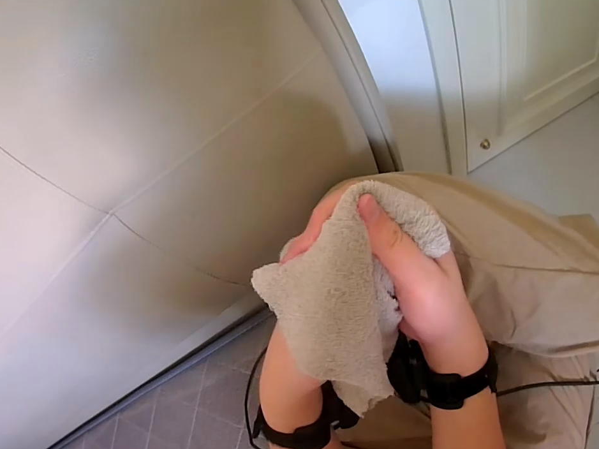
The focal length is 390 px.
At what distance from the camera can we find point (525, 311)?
34.8 cm

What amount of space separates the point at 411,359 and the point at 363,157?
0.867 feet

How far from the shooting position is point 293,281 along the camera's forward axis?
220 millimetres

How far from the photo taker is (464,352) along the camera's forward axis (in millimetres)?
247

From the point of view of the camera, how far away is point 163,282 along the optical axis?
45.9 cm

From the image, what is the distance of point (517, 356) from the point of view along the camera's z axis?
40.3 cm

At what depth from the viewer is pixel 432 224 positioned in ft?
0.703

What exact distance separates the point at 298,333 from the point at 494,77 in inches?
33.11

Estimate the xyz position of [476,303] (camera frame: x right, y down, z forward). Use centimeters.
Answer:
(17.9, 7.3, 36.1)

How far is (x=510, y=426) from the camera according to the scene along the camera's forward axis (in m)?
0.377

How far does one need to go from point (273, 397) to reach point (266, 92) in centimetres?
25.4

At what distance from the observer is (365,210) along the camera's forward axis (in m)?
0.209

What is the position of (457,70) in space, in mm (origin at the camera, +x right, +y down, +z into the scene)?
(332, -342, 747)

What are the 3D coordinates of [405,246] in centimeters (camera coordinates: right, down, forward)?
(6.0, 1.1, 21.7)

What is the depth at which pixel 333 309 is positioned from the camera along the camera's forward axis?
0.663 ft
